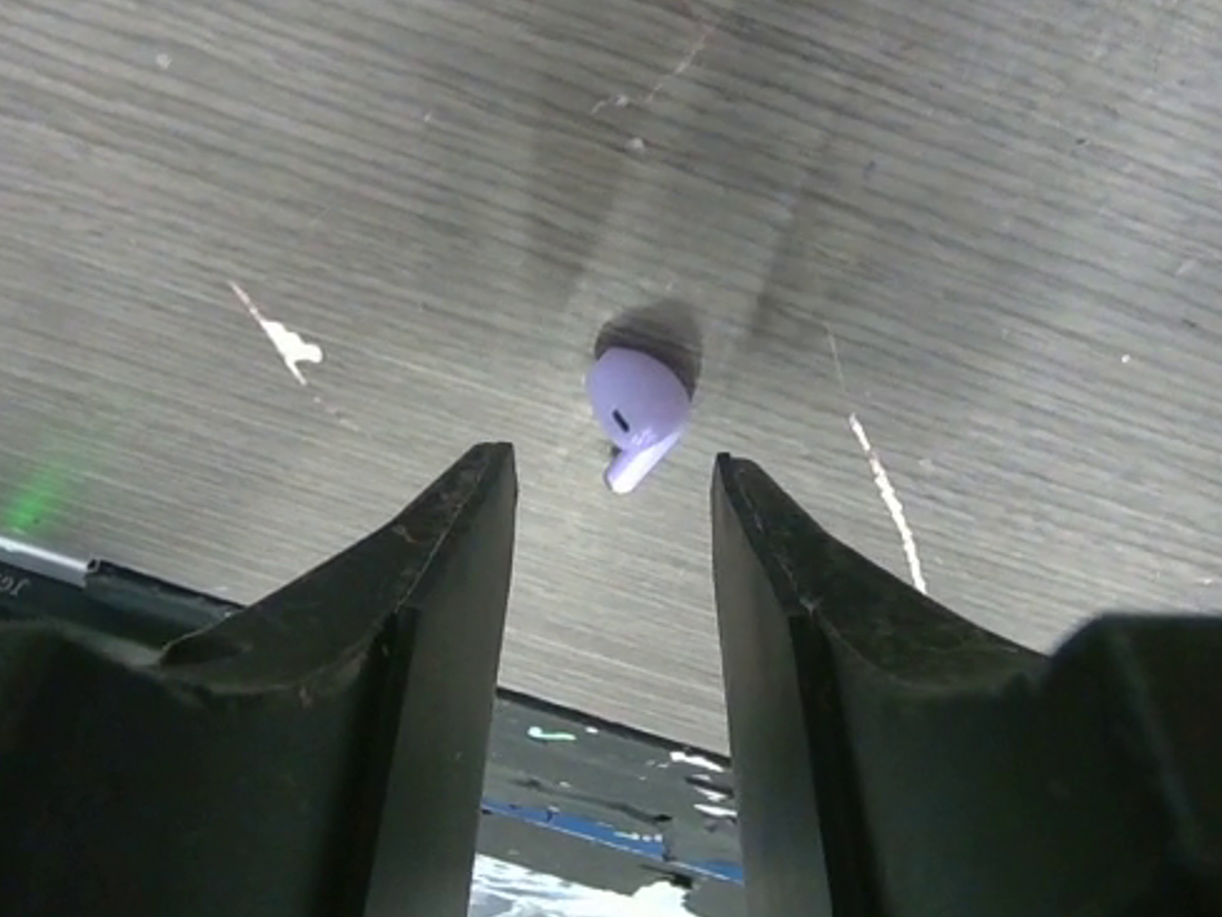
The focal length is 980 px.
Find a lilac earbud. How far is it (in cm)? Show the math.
Pixel: (635, 396)
Edges: (599, 424), (688, 405)
Size in the image = sqrt((688 - 599)^2 + (424 - 405)^2) = 91 px
Actual size: about 1.4 cm
Distance from the camera = focal length * actual size / size in the image = 980 * 1.4 / 91 = 15.1 cm
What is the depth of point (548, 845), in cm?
30.0
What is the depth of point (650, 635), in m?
0.214
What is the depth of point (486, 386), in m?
0.169
